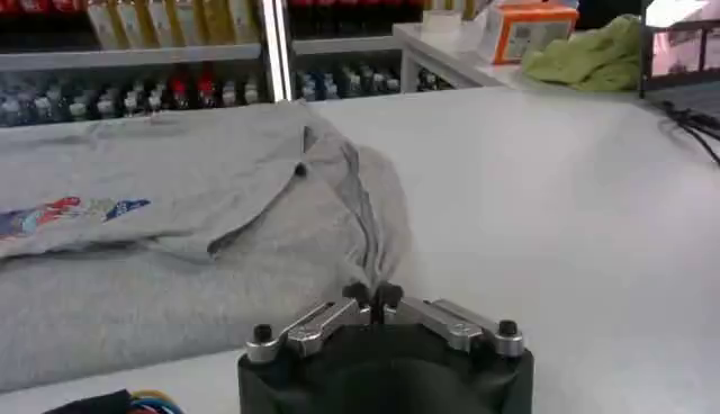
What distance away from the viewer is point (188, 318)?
0.204m

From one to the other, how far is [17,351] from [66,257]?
7.0 cm

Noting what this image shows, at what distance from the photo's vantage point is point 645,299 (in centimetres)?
23.3

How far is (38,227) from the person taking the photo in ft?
0.888

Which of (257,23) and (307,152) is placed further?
(257,23)

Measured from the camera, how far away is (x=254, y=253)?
0.244 meters

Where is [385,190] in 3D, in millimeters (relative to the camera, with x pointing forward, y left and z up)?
(322, -18, 20)

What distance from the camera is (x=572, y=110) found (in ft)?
1.645

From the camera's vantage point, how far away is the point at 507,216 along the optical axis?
0.303 metres

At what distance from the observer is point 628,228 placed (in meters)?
0.292

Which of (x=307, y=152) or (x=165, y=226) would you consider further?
(x=307, y=152)

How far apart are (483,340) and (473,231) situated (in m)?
0.157

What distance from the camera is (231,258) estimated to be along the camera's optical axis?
24.1 centimetres

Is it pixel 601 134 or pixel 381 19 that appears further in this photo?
pixel 381 19

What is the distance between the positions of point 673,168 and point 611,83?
24.8cm

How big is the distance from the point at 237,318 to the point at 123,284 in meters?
0.082

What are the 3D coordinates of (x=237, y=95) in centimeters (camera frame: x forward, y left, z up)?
(123.6, 42.1, 39.6)

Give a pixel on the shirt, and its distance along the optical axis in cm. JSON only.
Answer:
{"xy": [170, 259], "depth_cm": 24.2}
